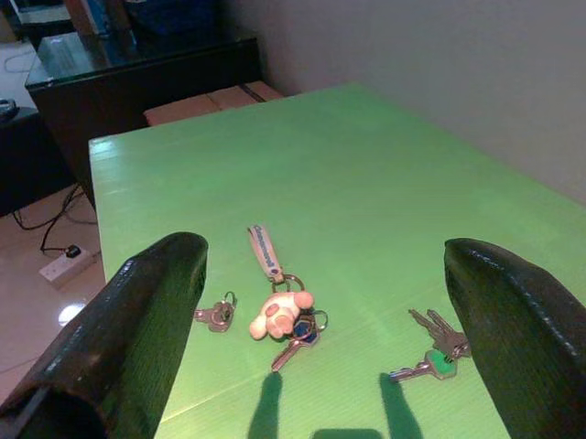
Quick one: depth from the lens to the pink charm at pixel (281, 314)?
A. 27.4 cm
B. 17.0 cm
A
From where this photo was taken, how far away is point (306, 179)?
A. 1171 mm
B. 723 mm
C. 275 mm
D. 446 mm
D
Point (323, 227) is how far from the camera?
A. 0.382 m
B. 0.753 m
A
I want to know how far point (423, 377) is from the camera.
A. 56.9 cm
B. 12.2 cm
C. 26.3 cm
C
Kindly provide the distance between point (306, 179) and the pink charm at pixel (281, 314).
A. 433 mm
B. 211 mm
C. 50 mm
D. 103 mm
B
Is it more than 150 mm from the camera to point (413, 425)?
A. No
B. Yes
B
